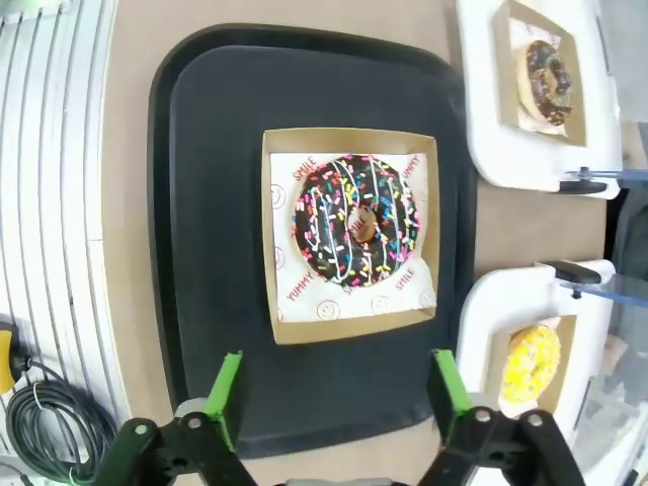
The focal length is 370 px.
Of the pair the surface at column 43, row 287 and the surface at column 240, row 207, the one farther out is the surface at column 43, row 287.
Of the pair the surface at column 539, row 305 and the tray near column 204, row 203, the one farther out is the surface at column 539, row 305.
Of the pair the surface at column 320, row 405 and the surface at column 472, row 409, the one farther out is the surface at column 320, row 405.
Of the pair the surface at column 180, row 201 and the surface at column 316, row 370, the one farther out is the surface at column 316, row 370.
